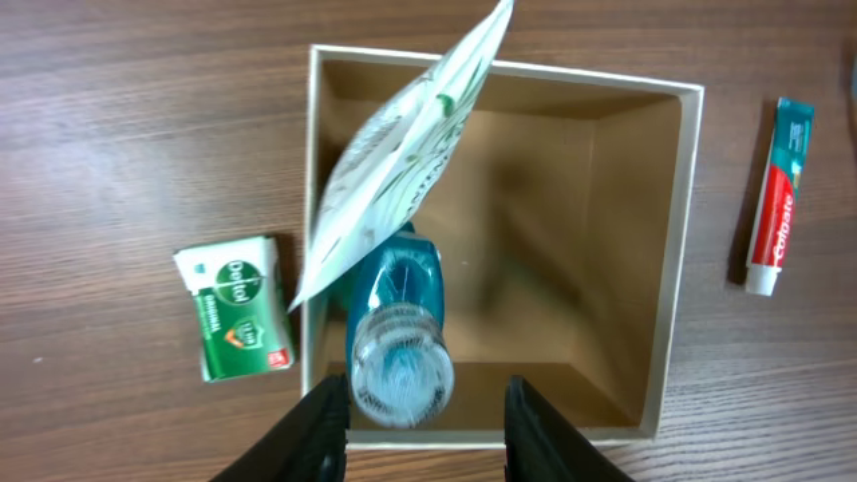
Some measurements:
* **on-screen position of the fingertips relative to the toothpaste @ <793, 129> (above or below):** below
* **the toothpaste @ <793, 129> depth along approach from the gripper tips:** 25 cm
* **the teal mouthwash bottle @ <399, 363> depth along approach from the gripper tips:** 3 cm
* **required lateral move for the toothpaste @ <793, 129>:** right
